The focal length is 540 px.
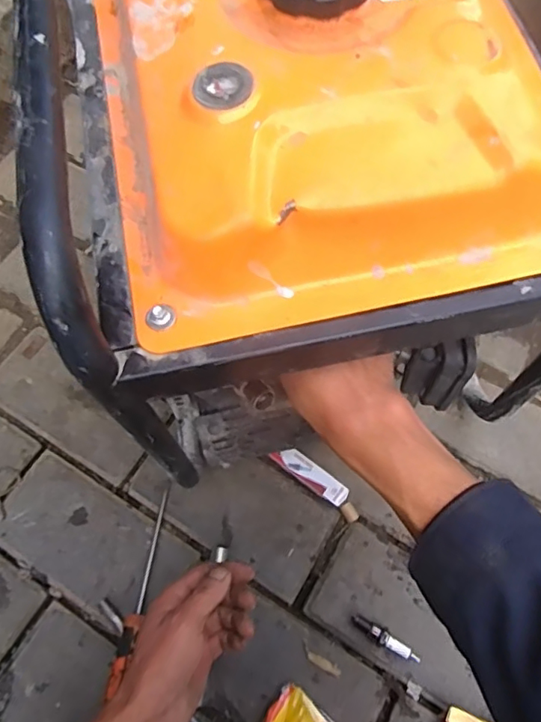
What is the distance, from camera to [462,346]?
0.439m

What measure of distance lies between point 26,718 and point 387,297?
1.929 feet

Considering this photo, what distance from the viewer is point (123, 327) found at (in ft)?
1.064

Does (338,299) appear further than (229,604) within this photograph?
No

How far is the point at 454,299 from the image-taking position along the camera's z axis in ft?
1.056

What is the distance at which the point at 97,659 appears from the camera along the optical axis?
1.957 feet

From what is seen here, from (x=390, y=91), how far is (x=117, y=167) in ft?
0.606

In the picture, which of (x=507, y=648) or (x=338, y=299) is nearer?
(x=507, y=648)

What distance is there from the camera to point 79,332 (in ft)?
0.896

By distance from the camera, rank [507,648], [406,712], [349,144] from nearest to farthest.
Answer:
1. [507,648]
2. [349,144]
3. [406,712]

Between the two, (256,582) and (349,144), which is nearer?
(349,144)

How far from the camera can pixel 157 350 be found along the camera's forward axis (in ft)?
1.040

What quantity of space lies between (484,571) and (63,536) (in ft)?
1.728

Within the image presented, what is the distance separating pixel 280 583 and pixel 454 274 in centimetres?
43.8

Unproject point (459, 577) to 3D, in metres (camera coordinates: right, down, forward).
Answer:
(0.101, 0.116, 0.290)

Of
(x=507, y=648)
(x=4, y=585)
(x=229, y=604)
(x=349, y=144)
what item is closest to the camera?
(x=507, y=648)

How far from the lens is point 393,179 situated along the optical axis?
0.979 ft

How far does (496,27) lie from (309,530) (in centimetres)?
51.6

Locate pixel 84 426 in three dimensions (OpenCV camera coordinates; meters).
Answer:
(-0.240, 0.085, 0.708)

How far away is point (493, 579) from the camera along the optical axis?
274mm

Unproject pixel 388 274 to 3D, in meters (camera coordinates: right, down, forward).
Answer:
(0.071, -0.052, 0.326)

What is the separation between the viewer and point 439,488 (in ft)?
1.034

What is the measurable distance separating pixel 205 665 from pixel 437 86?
0.479m
